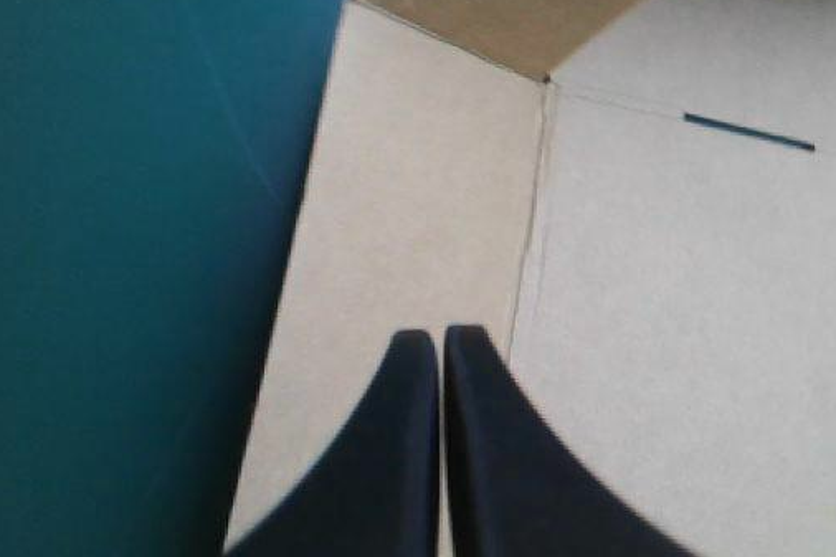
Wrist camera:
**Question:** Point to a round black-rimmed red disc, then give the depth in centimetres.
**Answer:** No round black-rimmed red disc in view

